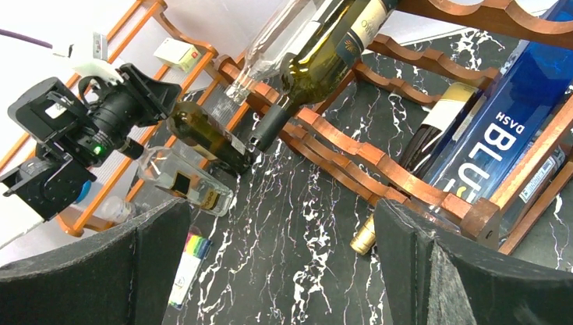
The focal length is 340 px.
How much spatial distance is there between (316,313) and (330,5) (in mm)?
448

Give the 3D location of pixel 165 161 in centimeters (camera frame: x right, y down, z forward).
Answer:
(-20.9, -0.2, 59.5)

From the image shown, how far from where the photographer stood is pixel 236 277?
64.2 centimetres

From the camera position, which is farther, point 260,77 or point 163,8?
point 163,8

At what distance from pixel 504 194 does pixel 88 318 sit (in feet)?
0.930

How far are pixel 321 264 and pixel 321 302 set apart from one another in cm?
6.1

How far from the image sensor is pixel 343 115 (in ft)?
2.303

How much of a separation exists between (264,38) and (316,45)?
10.3 cm

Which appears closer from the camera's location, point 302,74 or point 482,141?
point 482,141

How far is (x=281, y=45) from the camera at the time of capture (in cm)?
45.7

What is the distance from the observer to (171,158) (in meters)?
0.603

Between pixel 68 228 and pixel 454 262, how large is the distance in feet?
2.556

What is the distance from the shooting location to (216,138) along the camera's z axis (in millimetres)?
671

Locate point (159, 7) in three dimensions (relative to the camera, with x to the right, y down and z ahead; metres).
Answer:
(-0.257, -0.314, 0.694)

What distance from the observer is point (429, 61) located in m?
0.488

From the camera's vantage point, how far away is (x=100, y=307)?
8.2 cm

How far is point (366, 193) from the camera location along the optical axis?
1.789 ft

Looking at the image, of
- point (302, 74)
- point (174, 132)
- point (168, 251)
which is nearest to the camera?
point (168, 251)

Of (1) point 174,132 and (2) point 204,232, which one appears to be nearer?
(1) point 174,132

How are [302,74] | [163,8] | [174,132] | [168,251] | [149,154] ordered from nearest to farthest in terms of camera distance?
1. [168,251]
2. [302,74]
3. [149,154]
4. [174,132]
5. [163,8]

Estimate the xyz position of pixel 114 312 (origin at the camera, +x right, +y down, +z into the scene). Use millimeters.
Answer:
(-45, 39, 89)

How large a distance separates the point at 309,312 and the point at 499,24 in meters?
0.474

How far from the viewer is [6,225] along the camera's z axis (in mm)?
401
